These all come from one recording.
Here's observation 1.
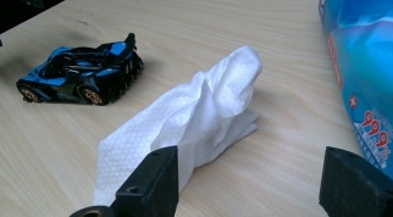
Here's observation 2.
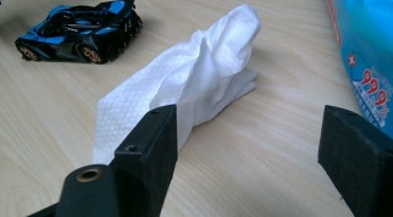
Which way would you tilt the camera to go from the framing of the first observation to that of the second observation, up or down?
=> Down
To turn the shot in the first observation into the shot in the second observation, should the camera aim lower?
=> Yes
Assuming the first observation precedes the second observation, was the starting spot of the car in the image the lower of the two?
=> Yes
